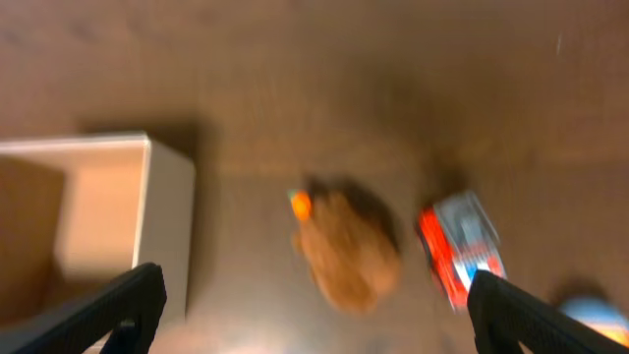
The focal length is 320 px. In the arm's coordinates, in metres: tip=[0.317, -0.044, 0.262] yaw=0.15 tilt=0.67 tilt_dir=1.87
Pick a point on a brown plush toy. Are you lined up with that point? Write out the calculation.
Brown plush toy: pixel (341, 241)
Going straight down, the gripper lands at: (337, 264)
Error right in the picture ≈ 0.003 m
Error up in the picture ≈ 0.021 m
Picture right, in the arm's axes = (cos(yaw), sin(yaw)) = (cos(0.15), sin(0.15)) = (0.989, 0.149)
Picture up, in the arm's axes = (-sin(yaw), cos(yaw)) = (-0.149, 0.989)
Move = error right · picture right + error up · picture up = 0.003 · (0.989, 0.149) + 0.021 · (-0.149, 0.989) = (0.000, 0.021) m
Goal = tip + move = (0.317, -0.044) + (0.000, 0.021) = (0.317, -0.023) m
Length of the move = √(0.000² + 0.021²) = 0.021 m
Lined up (within 0.02 m)? 0.021 ≥ 0.02, so no
